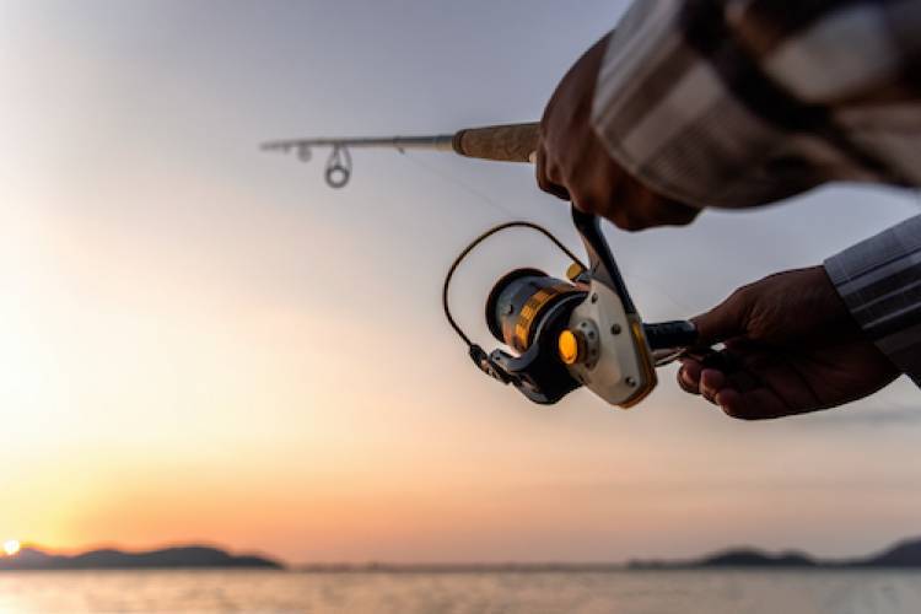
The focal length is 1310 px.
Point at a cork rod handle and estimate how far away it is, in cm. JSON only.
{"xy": [499, 143], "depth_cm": 100.7}
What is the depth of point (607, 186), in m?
0.71
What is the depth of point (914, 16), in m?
0.57
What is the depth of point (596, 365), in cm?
89.1
